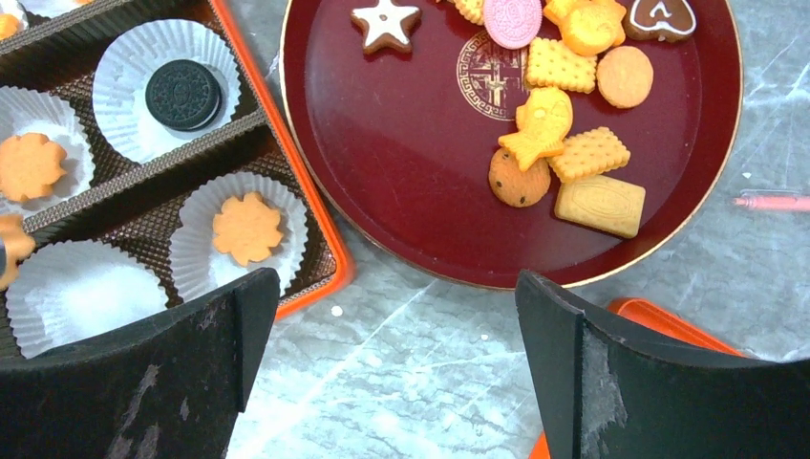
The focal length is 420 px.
Would the orange tray @ (636, 310) sit on the left once the photo is rotated through 180 degrees? yes
Sweeping sideways from the photo's centre, which direction gets you to the edge without ever passing the orange tray @ (636, 310), left or right? left
Suppose the gold emblem stays put and the gripper edges right from the camera's view. Does the gap between them shrink? yes
